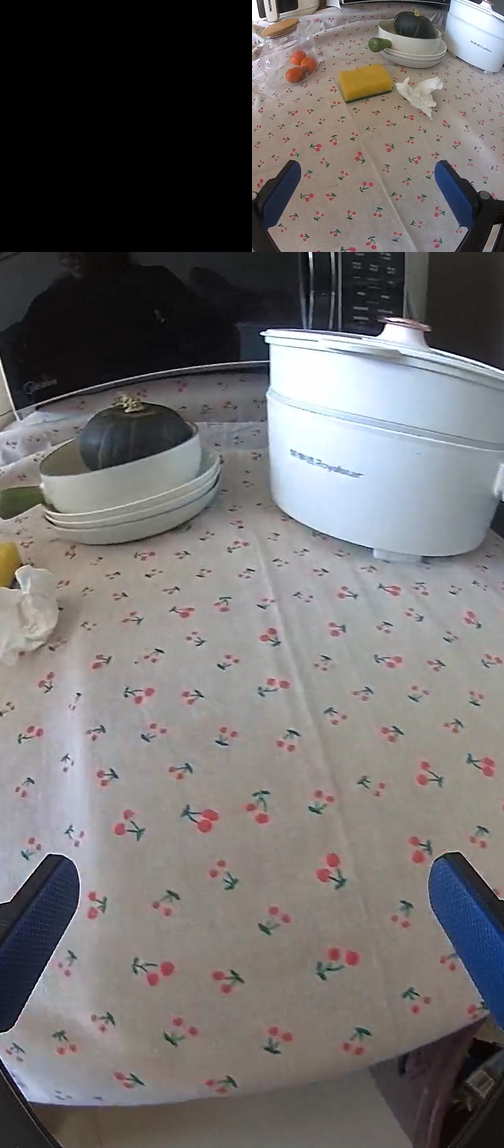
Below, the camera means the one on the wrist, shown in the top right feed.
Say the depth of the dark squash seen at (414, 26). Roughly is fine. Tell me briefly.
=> Roughly 11 inches from the viewpoint.
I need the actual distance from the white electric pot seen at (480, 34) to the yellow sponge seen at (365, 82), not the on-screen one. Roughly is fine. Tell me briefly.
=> They're about 13 inches apart.
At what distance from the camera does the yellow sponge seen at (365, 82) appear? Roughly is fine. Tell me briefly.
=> Maybe 10 inches.
